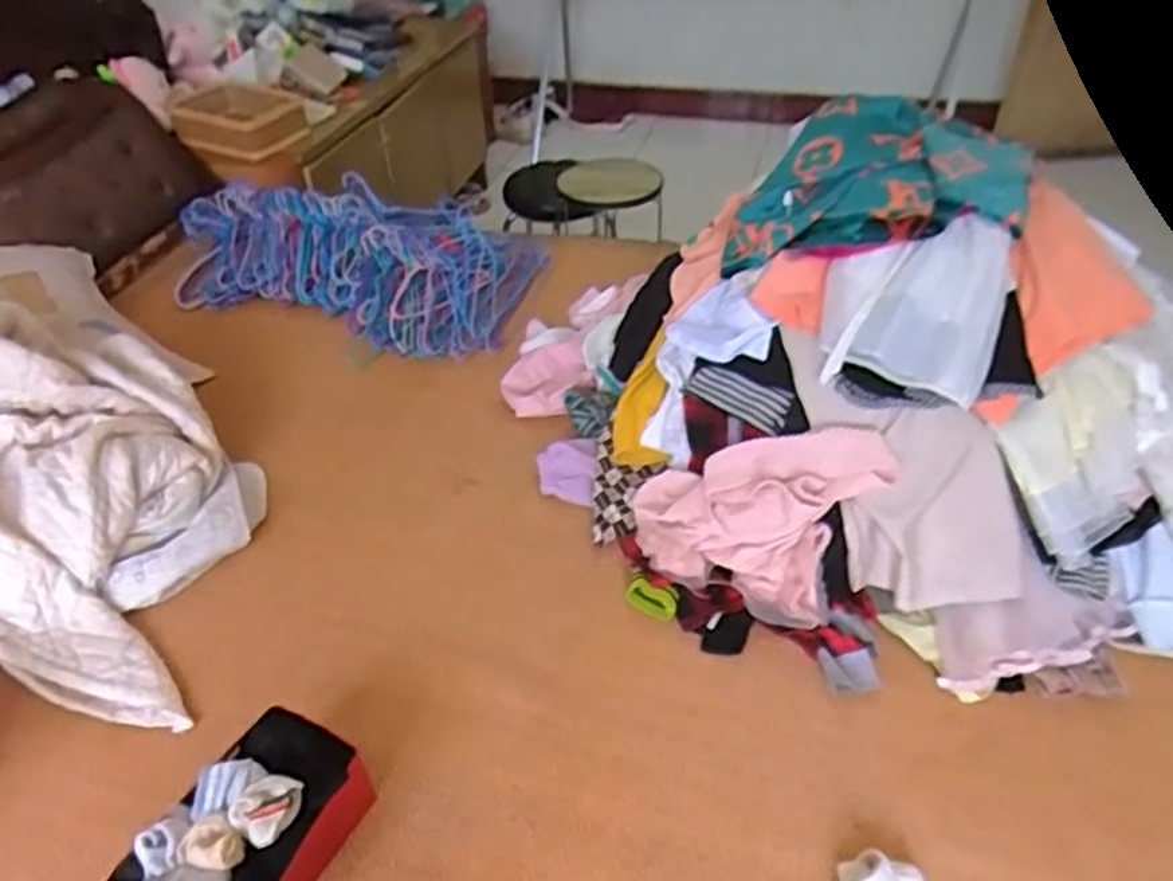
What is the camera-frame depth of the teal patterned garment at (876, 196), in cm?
118.1
